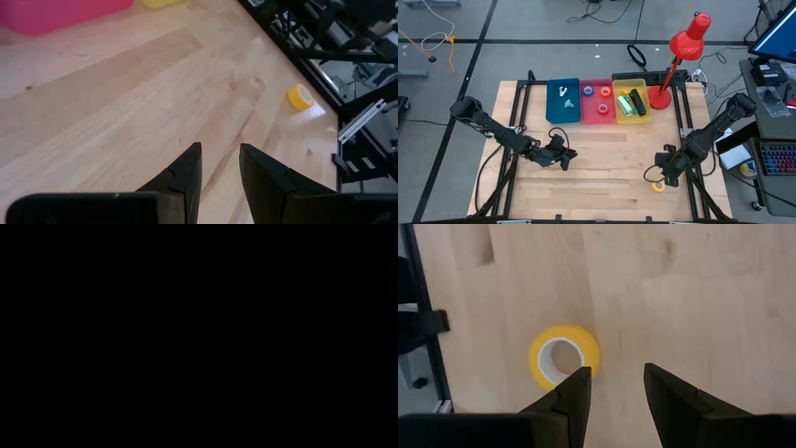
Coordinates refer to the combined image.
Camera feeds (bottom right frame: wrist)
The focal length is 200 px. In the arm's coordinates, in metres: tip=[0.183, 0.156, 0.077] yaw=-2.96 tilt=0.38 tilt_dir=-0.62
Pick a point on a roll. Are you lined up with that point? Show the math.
Roll: at (564, 356)
Going straight down, the gripper lands at: (632, 348)
Offset right in the image ≈ -0.069 m
Offset up in the image ≈ -0.011 m
Image right, in the arm's axes = (cos(yaw), sin(yaw)) = (cos(-2.96), sin(-2.96)) = (-0.984, -0.181)
Image up, in the arm's axes = (-sin(yaw), cos(yaw)) = (0.181, -0.984)
Move = offset right × image right + offset up × image up = -0.069 × (-0.984, -0.181) + (-0.011) × (0.181, -0.984) = (0.066, 0.023) m
New position = tip + move = (0.183, 0.156) + (0.066, 0.023) = (0.249, 0.179) m
Distance to move = √(0.066² + 0.023²) = 0.070 m
Lined up (within 0.02 m)? 0.070 ≥ 0.02, so no
